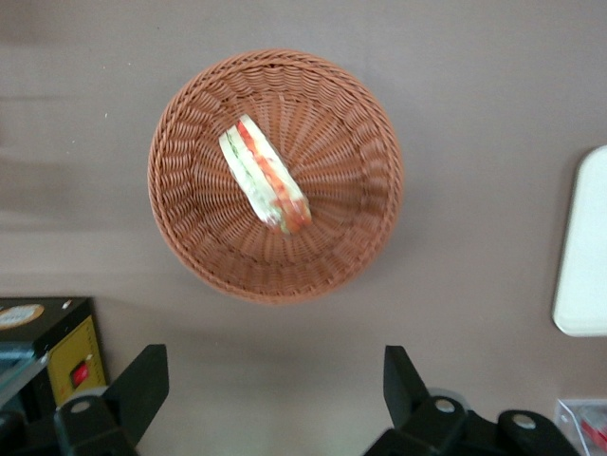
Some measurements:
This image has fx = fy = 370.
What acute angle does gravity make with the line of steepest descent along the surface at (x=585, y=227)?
89°

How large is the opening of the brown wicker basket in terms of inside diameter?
27.5 cm

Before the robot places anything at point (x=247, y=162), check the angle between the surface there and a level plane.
46°

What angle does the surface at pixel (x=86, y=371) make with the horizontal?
88°

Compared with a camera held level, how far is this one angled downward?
75°

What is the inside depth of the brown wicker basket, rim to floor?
4.4 cm

